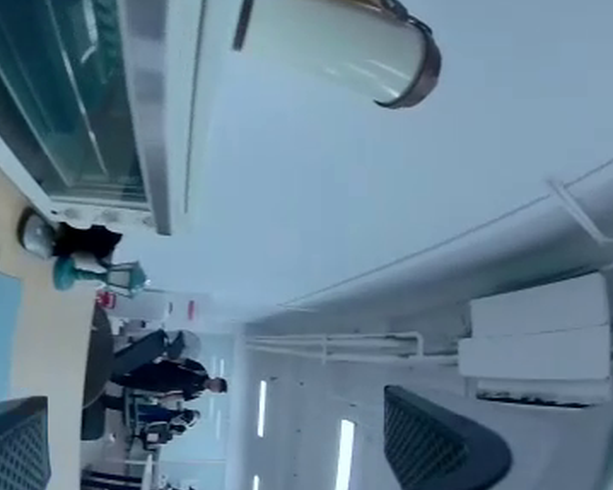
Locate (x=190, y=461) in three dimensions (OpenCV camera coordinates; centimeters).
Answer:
(-231.2, 503.8, 428.2)

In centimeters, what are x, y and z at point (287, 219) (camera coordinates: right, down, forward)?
(-7.0, -10.0, 101.3)

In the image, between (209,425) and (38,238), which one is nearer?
(38,238)

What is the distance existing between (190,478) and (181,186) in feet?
23.29

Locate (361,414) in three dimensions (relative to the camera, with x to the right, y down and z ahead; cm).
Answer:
(93.2, 239.7, 343.0)

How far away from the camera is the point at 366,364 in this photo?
3704 mm

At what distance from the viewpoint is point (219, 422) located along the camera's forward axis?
498.2 centimetres

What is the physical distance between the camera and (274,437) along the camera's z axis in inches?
197.89

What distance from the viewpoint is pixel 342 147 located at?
66.2 cm

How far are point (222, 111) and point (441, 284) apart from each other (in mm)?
2042

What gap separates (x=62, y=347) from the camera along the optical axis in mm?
355

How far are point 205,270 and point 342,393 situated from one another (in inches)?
138.54

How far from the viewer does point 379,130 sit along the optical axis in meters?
0.61

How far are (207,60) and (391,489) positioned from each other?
13.458 feet

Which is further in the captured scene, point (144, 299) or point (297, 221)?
point (144, 299)

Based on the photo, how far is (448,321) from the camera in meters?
2.54

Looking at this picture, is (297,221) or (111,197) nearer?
(111,197)

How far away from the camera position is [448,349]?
1.95 meters

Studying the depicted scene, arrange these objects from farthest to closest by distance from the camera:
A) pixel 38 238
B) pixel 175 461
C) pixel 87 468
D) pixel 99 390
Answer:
pixel 175 461
pixel 87 468
pixel 99 390
pixel 38 238

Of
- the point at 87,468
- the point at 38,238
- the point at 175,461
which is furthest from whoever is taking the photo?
the point at 175,461

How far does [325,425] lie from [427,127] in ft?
16.01

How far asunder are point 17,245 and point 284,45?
0.42 m

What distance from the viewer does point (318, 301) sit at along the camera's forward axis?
112.06 inches
